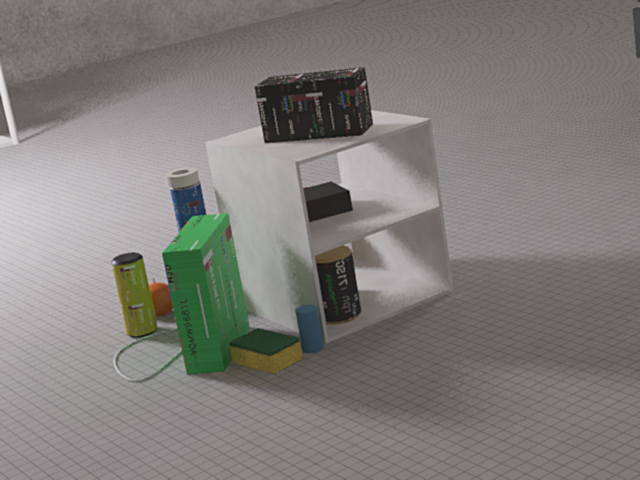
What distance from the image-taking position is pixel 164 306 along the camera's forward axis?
2183 millimetres

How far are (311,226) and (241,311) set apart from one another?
0.576ft

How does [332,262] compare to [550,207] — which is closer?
[332,262]

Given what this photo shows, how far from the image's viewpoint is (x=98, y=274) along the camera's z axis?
2.491 metres

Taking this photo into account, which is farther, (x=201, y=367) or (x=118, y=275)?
(x=118, y=275)

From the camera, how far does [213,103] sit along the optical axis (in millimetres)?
3960

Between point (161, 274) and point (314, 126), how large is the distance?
0.572 meters

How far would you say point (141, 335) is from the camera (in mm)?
2122

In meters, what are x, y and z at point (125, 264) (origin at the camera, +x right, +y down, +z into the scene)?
(-0.315, 0.040, 2.084)

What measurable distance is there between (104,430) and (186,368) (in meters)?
0.187

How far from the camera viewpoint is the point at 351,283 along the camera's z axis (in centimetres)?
201.5

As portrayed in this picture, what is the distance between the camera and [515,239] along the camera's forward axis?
2297 mm

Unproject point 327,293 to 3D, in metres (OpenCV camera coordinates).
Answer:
(0.012, 0.083, 2.007)

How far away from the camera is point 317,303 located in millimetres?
1958

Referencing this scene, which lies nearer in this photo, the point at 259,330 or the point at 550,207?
the point at 259,330

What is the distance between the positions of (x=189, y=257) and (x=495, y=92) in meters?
1.777

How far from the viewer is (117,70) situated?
4.892 m
